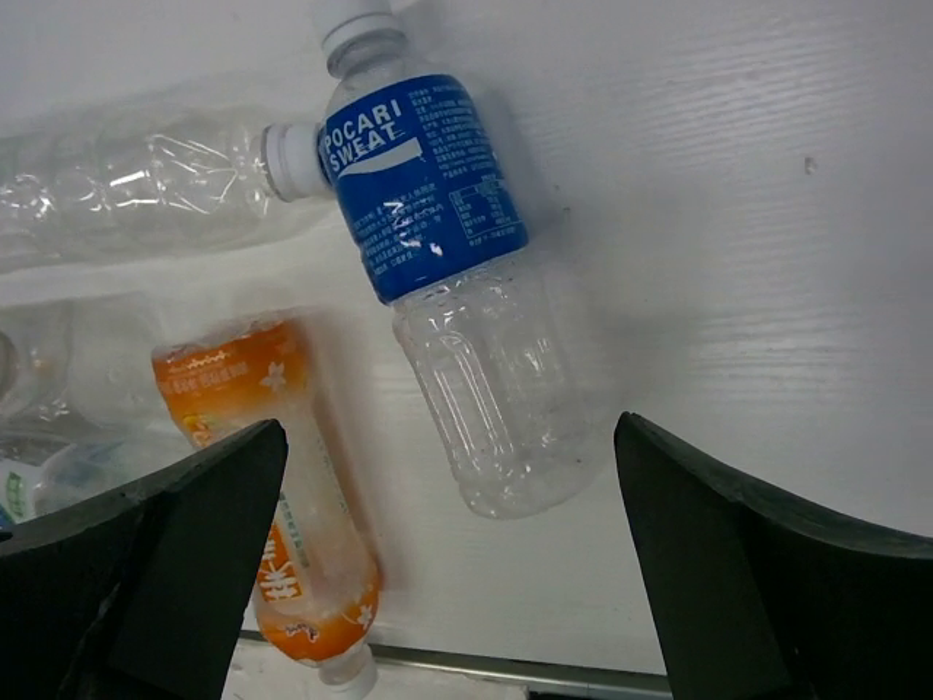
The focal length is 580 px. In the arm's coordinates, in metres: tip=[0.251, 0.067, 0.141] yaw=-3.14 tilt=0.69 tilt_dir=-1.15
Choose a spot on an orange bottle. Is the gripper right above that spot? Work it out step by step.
Orange bottle: at (228, 379)
Where the gripper would land: (525, 351)
Offset right in the image ~ -0.128 m
Offset up in the image ~ -0.018 m
Image right, in the arm's axes = (cos(yaw), sin(yaw)) = (cos(-3.14), sin(-3.14)) = (-1.000, -0.002)
Image up, in the arm's axes = (-sin(yaw), cos(yaw)) = (0.002, -1.000)
Move = offset right * image right + offset up * image up = -0.128 * (-1.000, -0.002) + (-0.018) * (0.002, -1.000) = (0.128, 0.018) m
New position = tip + move = (0.251, 0.067) + (0.128, 0.018) = (0.379, 0.085) m
Distance to move = sqrt(0.128**2 + 0.018**2) = 0.129 m
Lined up (within 0.02 m)? 0.129 >= 0.02, so no
